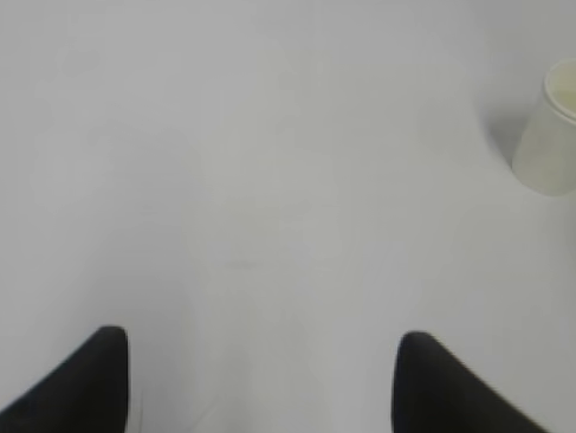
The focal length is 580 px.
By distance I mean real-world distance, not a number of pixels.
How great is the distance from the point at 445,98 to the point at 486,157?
0.249 feet

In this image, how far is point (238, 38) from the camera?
1.854 ft

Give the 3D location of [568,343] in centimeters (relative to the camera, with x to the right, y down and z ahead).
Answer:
(17.8, 8.1, 38.7)

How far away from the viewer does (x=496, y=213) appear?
0.452 m

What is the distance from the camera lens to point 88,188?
1.413 feet

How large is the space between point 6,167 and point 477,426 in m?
0.432

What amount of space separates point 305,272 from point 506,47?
1.133 feet

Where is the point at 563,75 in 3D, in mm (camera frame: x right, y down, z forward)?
(206, -106, 450)

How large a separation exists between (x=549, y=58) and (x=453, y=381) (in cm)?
57.0

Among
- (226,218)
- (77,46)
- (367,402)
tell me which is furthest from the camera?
(77,46)

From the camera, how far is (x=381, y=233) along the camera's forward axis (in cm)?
43.0

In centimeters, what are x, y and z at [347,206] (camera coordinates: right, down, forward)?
(4.5, -0.8, 44.4)

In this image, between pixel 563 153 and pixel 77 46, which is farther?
pixel 77 46

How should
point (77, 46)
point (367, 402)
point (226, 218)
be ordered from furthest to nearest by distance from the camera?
point (77, 46)
point (226, 218)
point (367, 402)

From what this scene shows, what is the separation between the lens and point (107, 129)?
0.471 meters

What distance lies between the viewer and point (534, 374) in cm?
37.2

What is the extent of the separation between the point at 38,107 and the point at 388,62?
0.321m

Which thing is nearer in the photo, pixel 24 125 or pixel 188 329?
pixel 188 329

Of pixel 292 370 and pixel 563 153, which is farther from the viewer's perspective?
pixel 563 153

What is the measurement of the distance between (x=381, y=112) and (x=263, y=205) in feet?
0.497

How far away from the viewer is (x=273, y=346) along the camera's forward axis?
36.7 centimetres

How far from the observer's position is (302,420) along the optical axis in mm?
340

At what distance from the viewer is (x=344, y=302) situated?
39.1 centimetres
